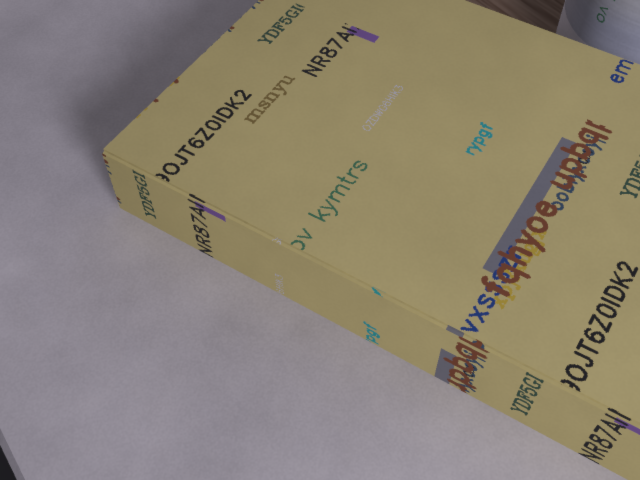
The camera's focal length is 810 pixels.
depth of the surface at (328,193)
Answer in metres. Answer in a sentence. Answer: From the lens, the surface at (328,193) is about 0.230 meters away.
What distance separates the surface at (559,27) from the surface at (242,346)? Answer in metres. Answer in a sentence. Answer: Measured in 3D, the distance from the surface at (559,27) to the surface at (242,346) is 0.173 meters.
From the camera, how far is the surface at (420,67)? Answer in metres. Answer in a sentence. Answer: The distance between the lens and the surface at (420,67) is 0.261 meters.
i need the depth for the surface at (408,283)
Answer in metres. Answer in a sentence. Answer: The range from the camera to the surface at (408,283) is 0.212 meters.
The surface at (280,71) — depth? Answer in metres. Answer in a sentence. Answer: Seen from the camera, the surface at (280,71) lies at a depth of 0.260 meters.
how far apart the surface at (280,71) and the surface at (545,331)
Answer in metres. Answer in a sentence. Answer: The straight-line distance between the surface at (280,71) and the surface at (545,331) is 0.118 meters.
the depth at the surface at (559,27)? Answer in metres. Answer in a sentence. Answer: The z-distance from the camera to the surface at (559,27) is 0.304 meters.
